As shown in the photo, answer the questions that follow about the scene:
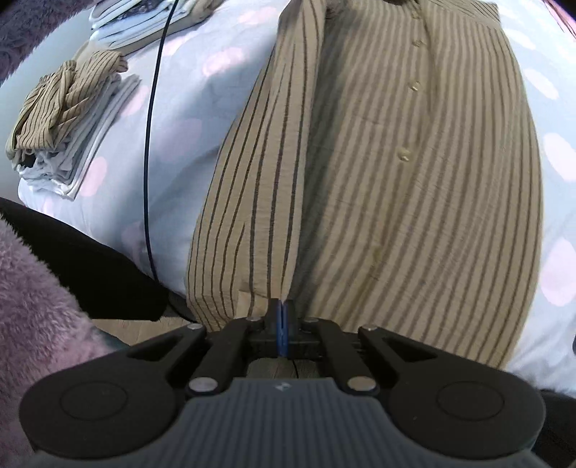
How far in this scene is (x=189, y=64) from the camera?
35.2 centimetres

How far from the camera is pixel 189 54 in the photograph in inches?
14.23

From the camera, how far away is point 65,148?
304 mm

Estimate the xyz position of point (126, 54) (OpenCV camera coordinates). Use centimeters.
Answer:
(-38.2, -44.8, 43.7)

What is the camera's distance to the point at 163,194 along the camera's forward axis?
28.0 cm

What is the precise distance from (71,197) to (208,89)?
0.27m

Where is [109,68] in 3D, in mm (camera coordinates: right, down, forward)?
(-279, -274, 289)

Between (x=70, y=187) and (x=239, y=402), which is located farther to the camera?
(x=70, y=187)

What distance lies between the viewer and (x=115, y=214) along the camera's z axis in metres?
0.29

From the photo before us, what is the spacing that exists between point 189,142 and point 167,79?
0.18 m

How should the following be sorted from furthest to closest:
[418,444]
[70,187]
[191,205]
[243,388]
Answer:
[70,187], [191,205], [243,388], [418,444]

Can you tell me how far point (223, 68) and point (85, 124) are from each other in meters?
0.25

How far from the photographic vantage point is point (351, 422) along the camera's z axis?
0.141 ft

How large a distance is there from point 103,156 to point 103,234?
0.458 ft

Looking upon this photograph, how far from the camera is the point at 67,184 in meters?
0.32

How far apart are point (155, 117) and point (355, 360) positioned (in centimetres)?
40.0

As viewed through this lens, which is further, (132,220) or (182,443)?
(132,220)

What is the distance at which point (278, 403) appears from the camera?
0.05 m

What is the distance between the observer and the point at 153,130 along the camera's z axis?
32.1cm

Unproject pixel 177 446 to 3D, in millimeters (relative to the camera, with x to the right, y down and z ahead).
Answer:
(-19, 37, 34)

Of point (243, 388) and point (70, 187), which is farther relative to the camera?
point (70, 187)

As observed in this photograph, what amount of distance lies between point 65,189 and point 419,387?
479mm

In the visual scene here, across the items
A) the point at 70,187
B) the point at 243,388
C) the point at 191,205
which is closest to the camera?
the point at 243,388
